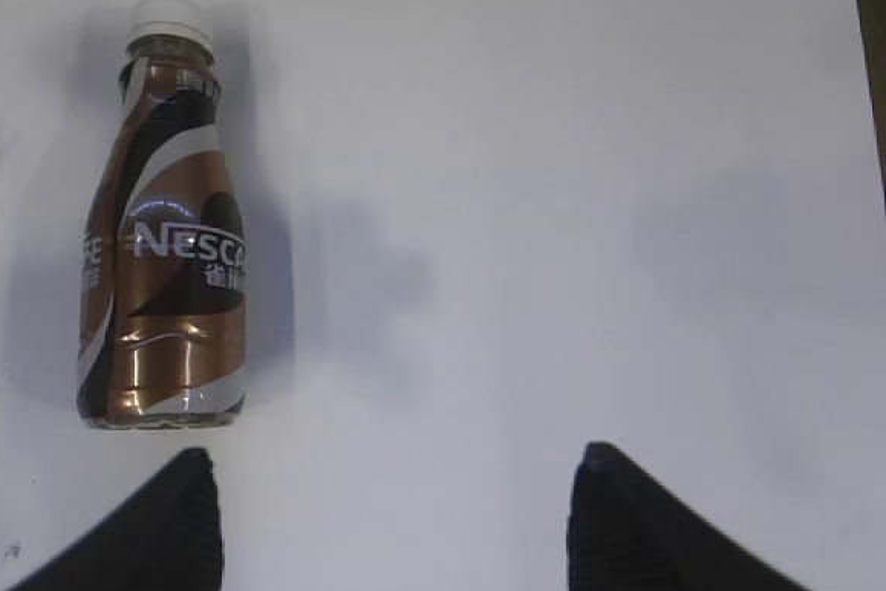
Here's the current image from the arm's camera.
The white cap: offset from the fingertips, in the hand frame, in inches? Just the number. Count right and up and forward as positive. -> (-3.4, +2.2, +8.3)
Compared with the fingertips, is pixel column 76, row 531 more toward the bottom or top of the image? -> bottom
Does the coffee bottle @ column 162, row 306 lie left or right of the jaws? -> left
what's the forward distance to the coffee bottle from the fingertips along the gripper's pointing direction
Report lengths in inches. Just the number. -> 5.3
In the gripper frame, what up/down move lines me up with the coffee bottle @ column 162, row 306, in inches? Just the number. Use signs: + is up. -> -1.2
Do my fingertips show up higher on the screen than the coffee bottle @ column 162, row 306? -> no
